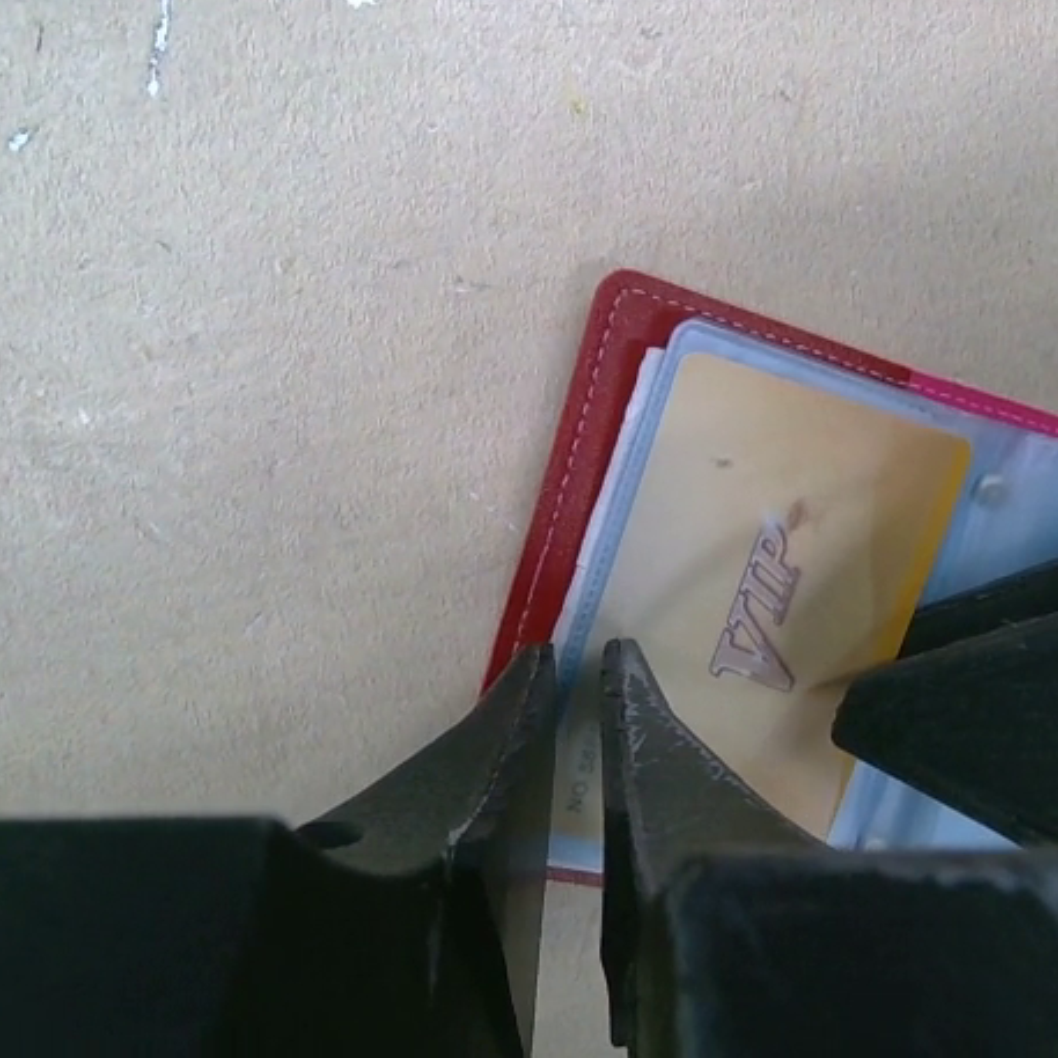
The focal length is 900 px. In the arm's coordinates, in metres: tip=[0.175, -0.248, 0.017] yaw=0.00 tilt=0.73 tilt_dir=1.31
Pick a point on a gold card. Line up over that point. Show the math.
Gold card: pixel (785, 526)
Going straight down, the gripper lands at: (570, 648)
Gap right in the image ≈ 0.036 m
Gap up in the image ≈ 0.021 m
Image right, in the arm's axes = (cos(yaw), sin(yaw)) = (cos(0.00), sin(0.00)) = (1.000, 0.000)
Image up, in the arm's axes = (-sin(yaw), cos(yaw)) = (0.000, 1.000)
Move = gap right * image right + gap up * image up = 0.036 * (1.000, 0.000) + 0.021 * (0.000, 1.000) = (0.036, 0.021) m
Target = tip + move = (0.175, -0.248) + (0.036, 0.021) = (0.211, -0.227) m
Distance to move = sqrt(0.036^2 + 0.021^2) = 0.042 m
Lined up to begin with (within 0.02 m)? 0.042 >= 0.02, so no
